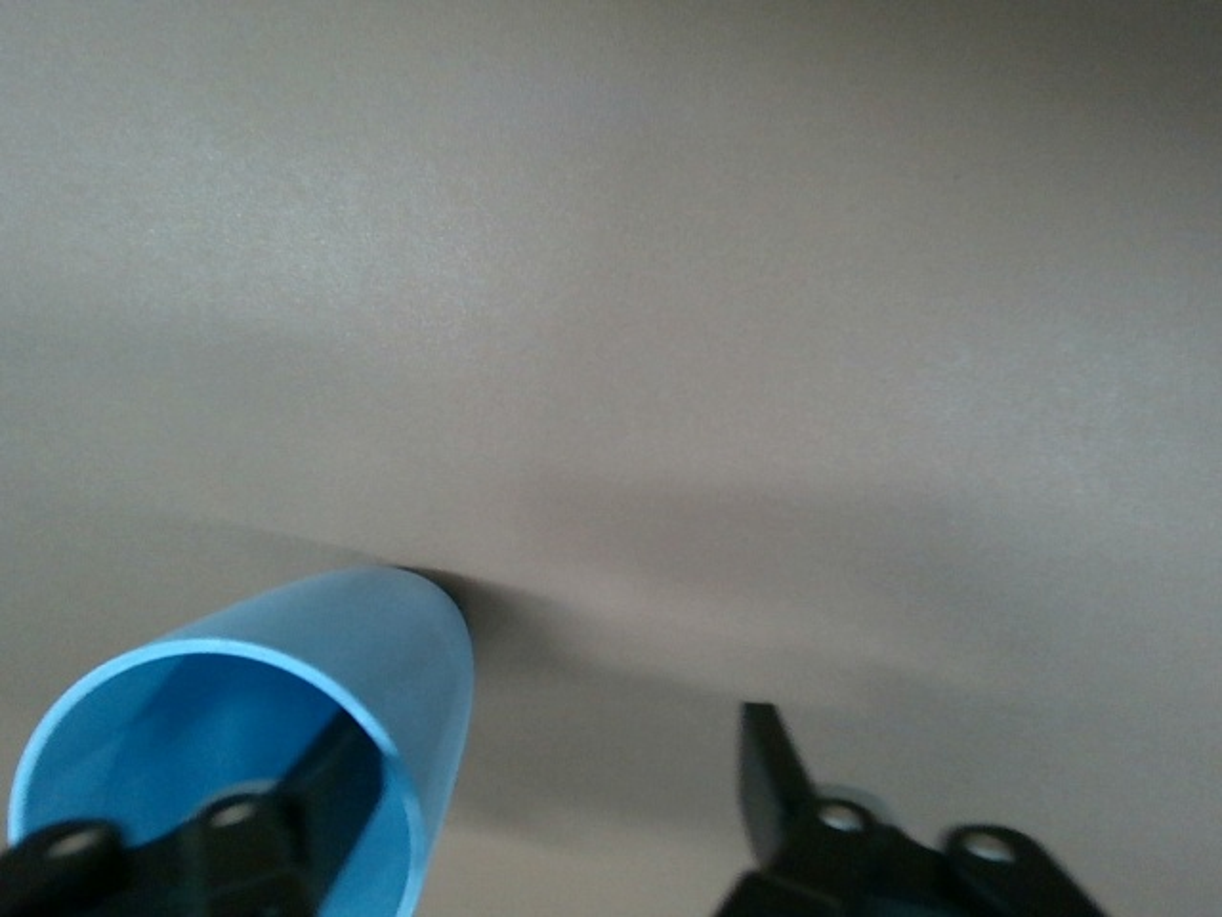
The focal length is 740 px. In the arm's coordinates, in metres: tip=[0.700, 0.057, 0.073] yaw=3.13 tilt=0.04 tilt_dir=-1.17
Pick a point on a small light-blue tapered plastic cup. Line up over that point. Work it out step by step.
Small light-blue tapered plastic cup: at (205, 711)
Where the gripper would land: (584, 626)
Offset right in the image ≈ -0.091 m
Offset up in the image ≈ -0.002 m
Image right, in the arm's axes = (cos(yaw), sin(yaw)) = (cos(3.13), sin(3.13)) = (-1.000, 0.012)
Image up, in the arm's axes = (-sin(yaw), cos(yaw)) = (-0.012, -1.000)
Move = offset right · image right + offset up · image up = -0.091 · (-1.000, 0.012) + (-0.002) · (-0.012, -1.000) = (0.091, 0.001) m
New position = tip + move = (0.700, 0.057) + (0.091, 0.001) = (0.791, 0.058) m
Distance to move = √(0.091² + 0.001²) = 0.091 m
Already lined up (within 0.02 m)? 0.091 ≥ 0.02, so no
